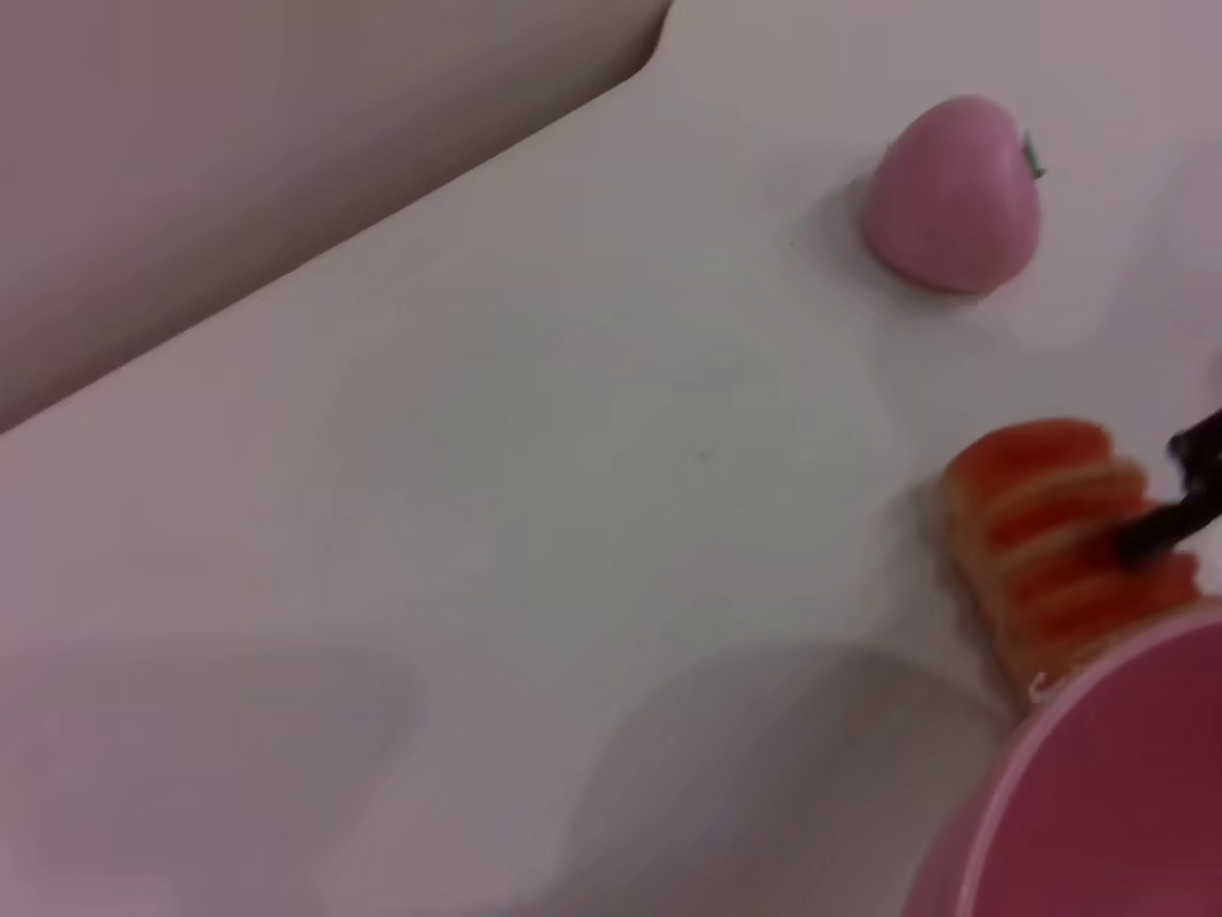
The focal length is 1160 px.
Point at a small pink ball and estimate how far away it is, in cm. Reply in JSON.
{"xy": [953, 195], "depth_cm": 39.1}
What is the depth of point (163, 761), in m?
0.291
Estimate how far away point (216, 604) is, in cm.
31.5
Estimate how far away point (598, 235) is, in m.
0.408
